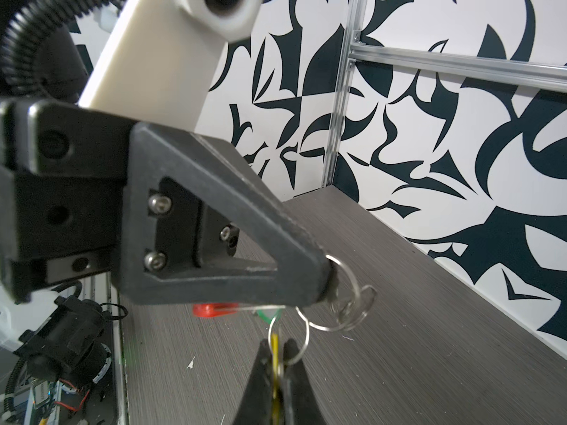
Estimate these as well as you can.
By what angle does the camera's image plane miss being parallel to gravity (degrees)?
37
